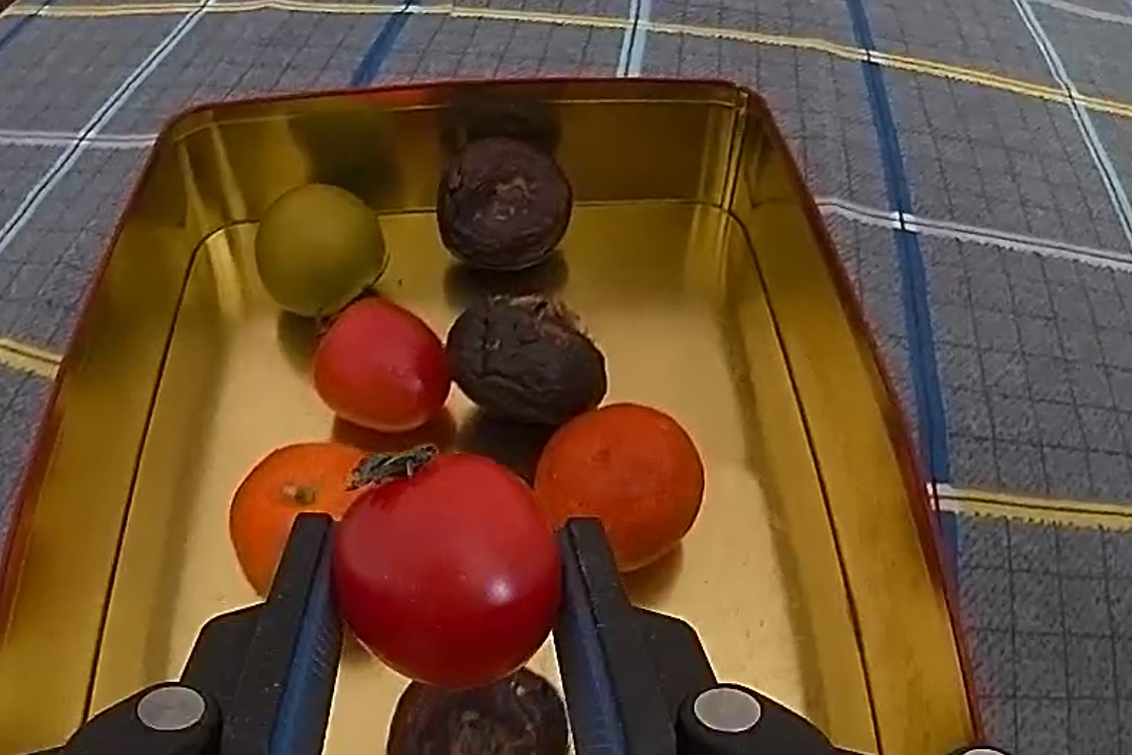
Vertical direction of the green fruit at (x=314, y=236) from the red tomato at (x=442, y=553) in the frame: up
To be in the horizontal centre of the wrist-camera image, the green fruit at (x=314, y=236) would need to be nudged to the right.
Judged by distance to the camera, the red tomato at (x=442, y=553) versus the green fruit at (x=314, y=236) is closer.
